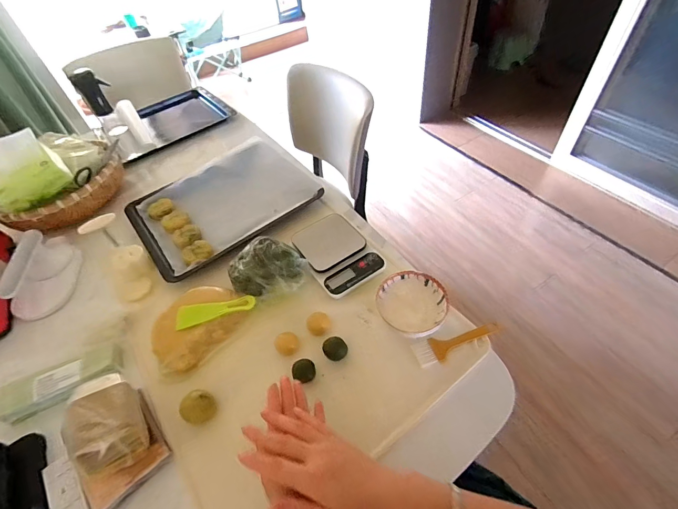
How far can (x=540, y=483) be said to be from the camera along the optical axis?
102.1 centimetres

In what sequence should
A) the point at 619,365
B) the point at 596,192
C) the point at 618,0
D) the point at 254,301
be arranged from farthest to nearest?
the point at 596,192 → the point at 618,0 → the point at 619,365 → the point at 254,301

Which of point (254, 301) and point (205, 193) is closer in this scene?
point (254, 301)

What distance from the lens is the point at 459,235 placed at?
165.7 cm

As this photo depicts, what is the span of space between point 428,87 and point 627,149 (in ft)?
3.811

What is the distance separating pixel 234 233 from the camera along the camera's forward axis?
78.1cm

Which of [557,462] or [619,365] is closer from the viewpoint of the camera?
[557,462]

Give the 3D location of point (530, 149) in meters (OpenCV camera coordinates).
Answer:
(1.104, -0.604, 1.978)

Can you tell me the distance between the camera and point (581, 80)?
1.675 m

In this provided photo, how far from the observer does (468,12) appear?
193.1 cm

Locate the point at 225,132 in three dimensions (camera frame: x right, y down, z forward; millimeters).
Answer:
(-358, -385, 1081)

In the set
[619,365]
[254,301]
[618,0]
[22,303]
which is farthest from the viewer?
[618,0]

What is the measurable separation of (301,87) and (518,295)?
1173mm

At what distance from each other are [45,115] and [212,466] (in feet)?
5.980

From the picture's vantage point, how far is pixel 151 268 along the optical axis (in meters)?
0.710

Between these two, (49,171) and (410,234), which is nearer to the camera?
(49,171)

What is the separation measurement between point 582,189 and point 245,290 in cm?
192.9

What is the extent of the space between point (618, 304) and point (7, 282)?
188.7cm

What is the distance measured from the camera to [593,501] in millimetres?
994

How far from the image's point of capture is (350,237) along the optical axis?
0.693m

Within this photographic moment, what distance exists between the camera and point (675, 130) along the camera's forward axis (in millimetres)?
1507

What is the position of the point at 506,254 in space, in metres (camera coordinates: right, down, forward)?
(0.775, -0.001, 1.585)

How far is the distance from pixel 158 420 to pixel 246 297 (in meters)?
0.226
